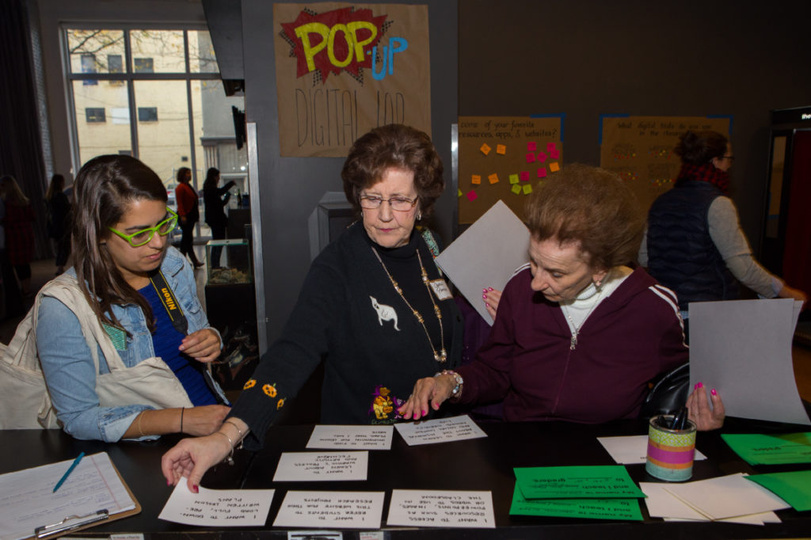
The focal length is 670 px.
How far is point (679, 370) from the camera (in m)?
1.21
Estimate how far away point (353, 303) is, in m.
1.30
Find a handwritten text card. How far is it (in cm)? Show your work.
Position in the image: (331, 509)
Endpoints: (279, 511), (382, 508)
Span in the image = √((382 - 279)² + (511 - 508)²) = 103 px
Actual span ≈ 15.0 cm
Distance = focal length × actual span / span in the image = 670 × 15.0 / 103 = 97.6 cm
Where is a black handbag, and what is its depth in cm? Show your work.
Position in the image: (668, 393)
Endpoints: (644, 417), (689, 364)
Span in the image = √((689 - 644)² + (417 - 364)²) = 70 px
Actual span ≈ 12.8 cm
Distance = focal length × actual span / span in the image = 670 × 12.8 / 70 = 122.5 cm
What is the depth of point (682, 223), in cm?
219.9
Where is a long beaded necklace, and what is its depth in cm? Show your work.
Position in the image: (415, 312)
Endpoints: (373, 247), (447, 359)
Span in the image = √((447 - 373)² + (359 - 247)²) = 134 px
Actual span ≈ 27.3 cm
Distance = focal length × actual span / span in the image = 670 × 27.3 / 134 = 136.5 cm
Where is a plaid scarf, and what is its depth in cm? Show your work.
Position in the image: (705, 175)
Endpoints: (681, 169), (729, 180)
Span in the image = √((729 - 681)² + (180 - 169)²) = 49 px
Actual span ≈ 16.1 cm
Distance = focal length × actual span / span in the image = 670 × 16.1 / 49 = 220.1 cm
